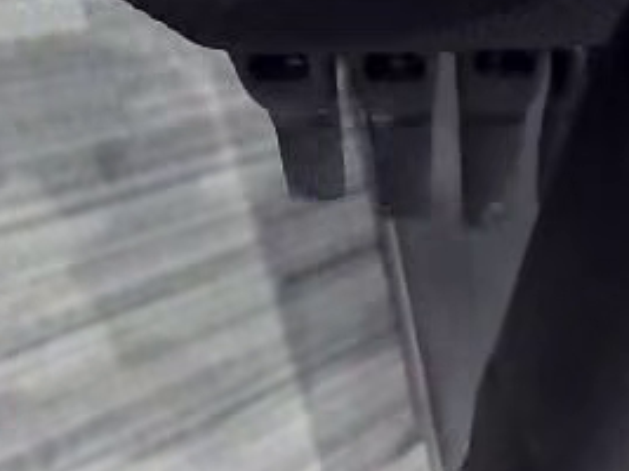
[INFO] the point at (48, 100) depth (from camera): 27.0 in.
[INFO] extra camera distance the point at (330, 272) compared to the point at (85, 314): 4.7 in.
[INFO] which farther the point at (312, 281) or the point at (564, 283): The point at (312, 281).
